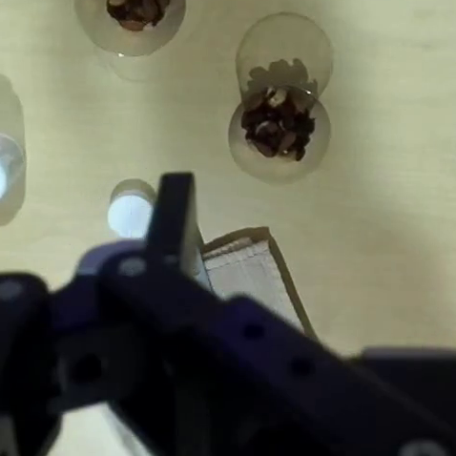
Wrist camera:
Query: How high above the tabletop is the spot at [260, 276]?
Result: 2.3 centimeters.
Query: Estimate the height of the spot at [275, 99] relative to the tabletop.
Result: 2.8 centimeters.
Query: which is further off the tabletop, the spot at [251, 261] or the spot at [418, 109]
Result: The spot at [251, 261].
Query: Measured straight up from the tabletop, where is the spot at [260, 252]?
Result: 1.8 centimeters.
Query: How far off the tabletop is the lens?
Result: 64.1 centimeters.
